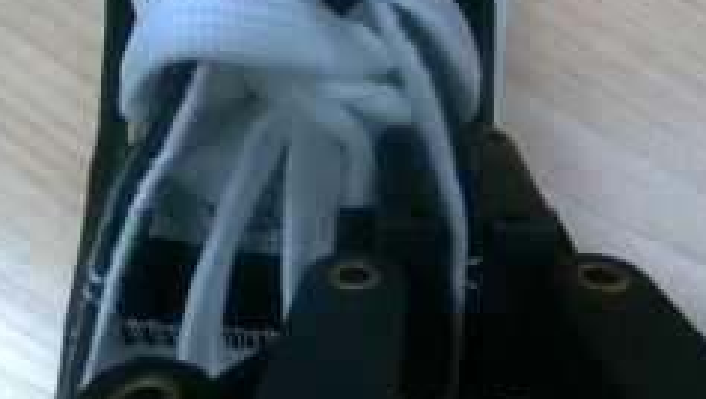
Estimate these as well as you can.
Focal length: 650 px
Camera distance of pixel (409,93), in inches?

Around 3.8 inches.

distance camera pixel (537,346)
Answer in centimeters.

Maybe 7.7 centimeters.

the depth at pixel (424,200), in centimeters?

It's 8.5 centimeters away.

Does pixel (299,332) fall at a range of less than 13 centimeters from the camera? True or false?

true

